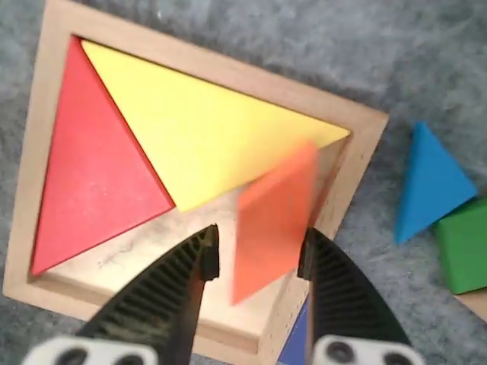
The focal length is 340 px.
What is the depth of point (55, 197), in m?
0.14
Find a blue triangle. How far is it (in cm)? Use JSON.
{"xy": [434, 178], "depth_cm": 12.7}
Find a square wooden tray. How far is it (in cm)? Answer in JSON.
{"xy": [228, 80], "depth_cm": 12.0}
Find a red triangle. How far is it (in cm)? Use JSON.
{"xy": [91, 183], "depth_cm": 13.3}
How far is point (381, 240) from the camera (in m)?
0.14
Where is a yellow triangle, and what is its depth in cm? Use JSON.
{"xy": [205, 138], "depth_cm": 12.6}
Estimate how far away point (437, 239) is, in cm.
14.1
